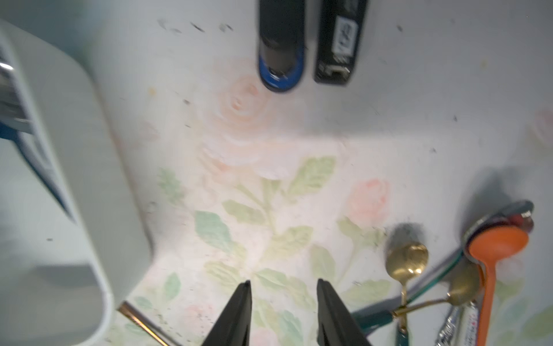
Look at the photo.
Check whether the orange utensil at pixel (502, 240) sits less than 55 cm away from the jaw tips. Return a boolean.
true
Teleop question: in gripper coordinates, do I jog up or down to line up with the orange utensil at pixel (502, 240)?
down
